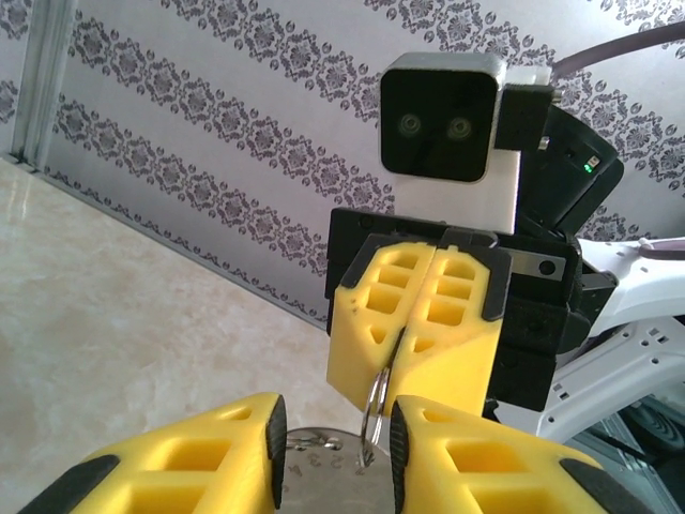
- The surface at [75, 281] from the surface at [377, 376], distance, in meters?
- 0.524 m
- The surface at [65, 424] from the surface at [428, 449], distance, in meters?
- 0.416 m
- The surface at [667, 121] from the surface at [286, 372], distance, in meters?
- 0.628 m
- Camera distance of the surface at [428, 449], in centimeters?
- 6.7 cm
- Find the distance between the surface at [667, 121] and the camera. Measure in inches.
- 22.7 in
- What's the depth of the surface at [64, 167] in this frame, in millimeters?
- 734 mm
